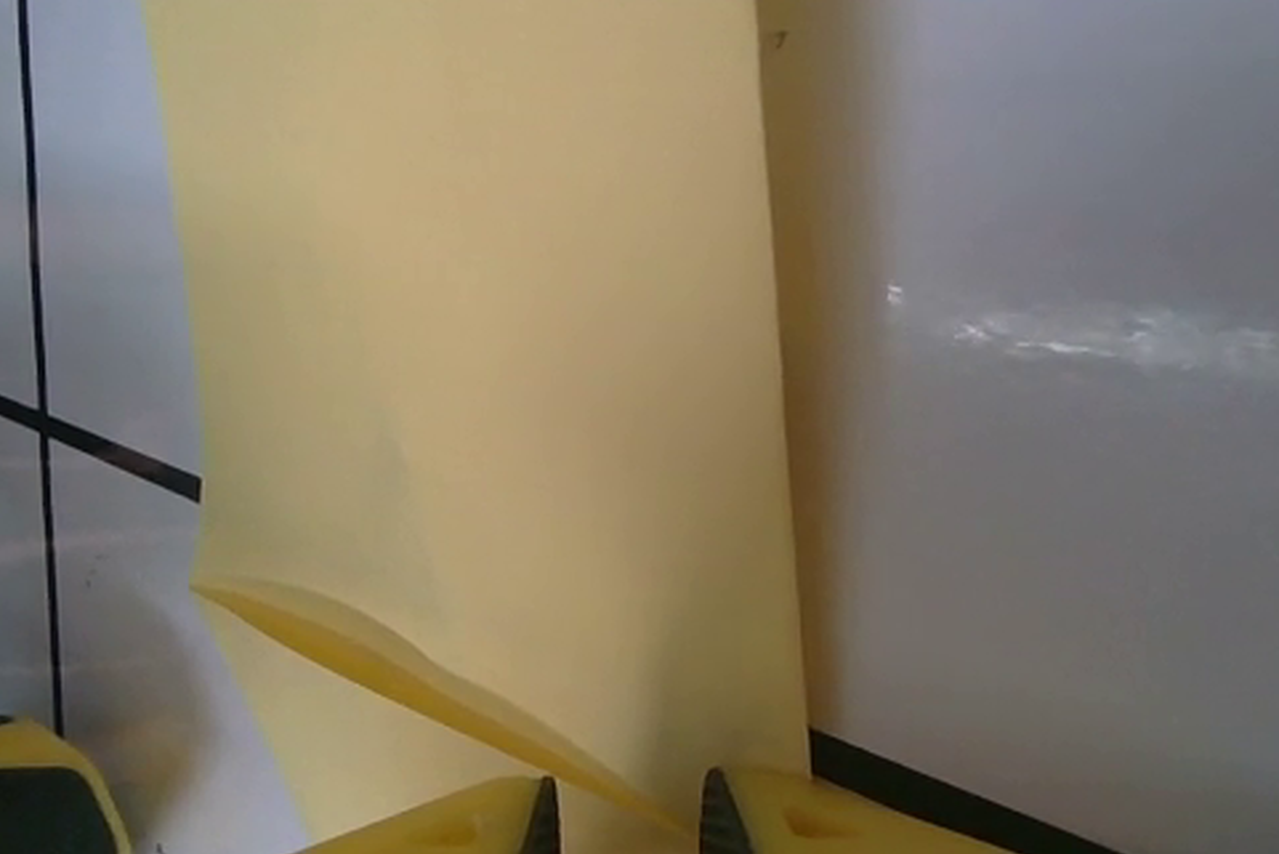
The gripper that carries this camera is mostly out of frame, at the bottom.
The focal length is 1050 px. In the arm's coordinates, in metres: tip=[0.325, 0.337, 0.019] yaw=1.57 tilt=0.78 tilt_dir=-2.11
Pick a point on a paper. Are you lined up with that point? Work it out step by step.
Paper: pixel (450, 17)
Where the gripper would land if lowered straight down: (678, 804)
Offset right in the image: about -0.024 m
Offset up in the image: about 0.075 m
Image right, in the arm's axes = (cos(yaw), sin(yaw)) = (cos(1.57), sin(1.57)) = (0.001, 1.000)
Image up, in the arm's axes = (-sin(yaw), cos(yaw)) = (-1.000, 0.001)
Move = offset right * image right + offset up * image up = -0.024 * (0.001, 1.000) + 0.075 * (-1.000, 0.001) = (-0.075, -0.024) m
New position = tip + move = (0.325, 0.337) + (-0.075, -0.024) = (0.250, 0.313) m
Distance to move = sqrt((-0.075)^2 + (-0.024)^2) = 0.079 m
Lined up (within 0.02 m)? 0.079 >= 0.02, so no
